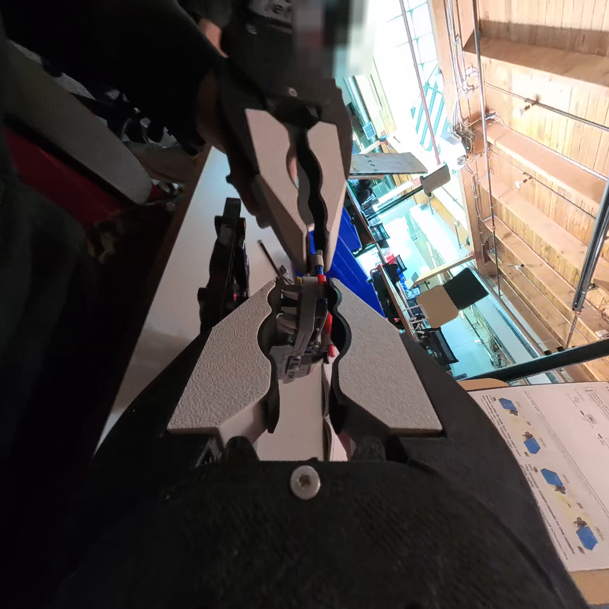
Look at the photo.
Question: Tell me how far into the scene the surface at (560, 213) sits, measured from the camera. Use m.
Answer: 4.137 metres

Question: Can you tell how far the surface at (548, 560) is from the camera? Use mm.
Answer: 44 millimetres

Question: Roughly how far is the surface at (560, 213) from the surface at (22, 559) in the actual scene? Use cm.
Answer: 607.7 centimetres

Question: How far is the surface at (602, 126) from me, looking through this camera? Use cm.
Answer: 281.5 centimetres

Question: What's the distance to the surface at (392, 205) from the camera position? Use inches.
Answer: 184.5 inches

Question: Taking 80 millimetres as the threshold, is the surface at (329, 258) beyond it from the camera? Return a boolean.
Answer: true

